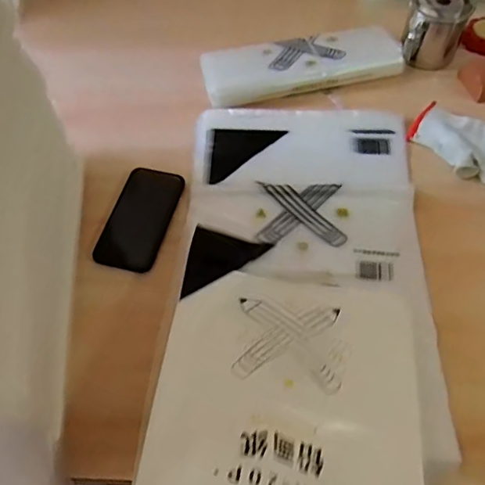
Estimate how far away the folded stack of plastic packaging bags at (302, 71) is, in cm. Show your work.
Edge pixels: (204, 84), (402, 49)
Actual span across the view ≈ 30.3 cm
Apparent span = sqrt((402 - 204)^2 + (84 - 49)^2) = 201 px
Focal length ≈ 520 px
Depth = focal length * actual span / apparent span = 520 * 30.3 / 201 = 78.4 cm
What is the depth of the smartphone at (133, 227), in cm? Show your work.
Edge pixels: (157, 170), (118, 268)
Actual span across the view ≈ 13.6 cm
Apparent span = sqrt((157 - 118)^2 + (268 - 170)^2) = 105 px
Depth = focal length * actual span / apparent span = 520 * 13.6 / 105 = 67.4 cm
